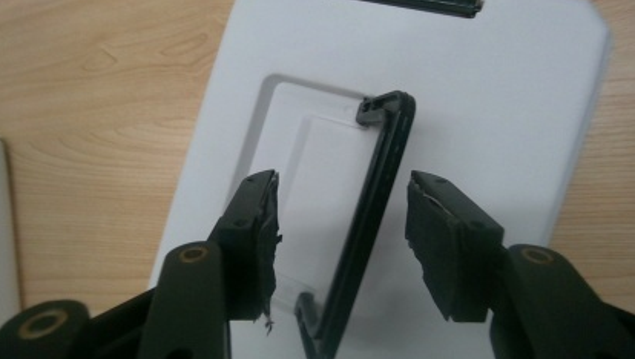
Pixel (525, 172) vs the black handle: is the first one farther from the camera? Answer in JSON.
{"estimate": true}
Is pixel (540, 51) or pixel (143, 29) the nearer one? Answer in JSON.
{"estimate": "pixel (540, 51)"}
